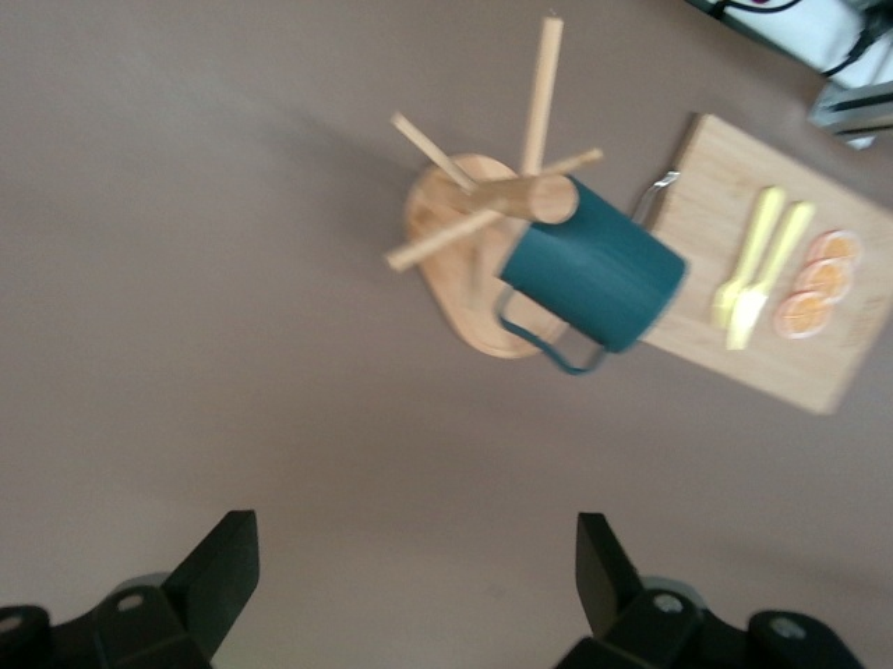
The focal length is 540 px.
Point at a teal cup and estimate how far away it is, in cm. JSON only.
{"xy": [593, 271], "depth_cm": 31.9}
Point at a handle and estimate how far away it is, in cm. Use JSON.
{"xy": [801, 212], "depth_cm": 58.7}
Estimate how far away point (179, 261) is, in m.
0.516
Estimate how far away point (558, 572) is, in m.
0.682
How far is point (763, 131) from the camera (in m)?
0.577
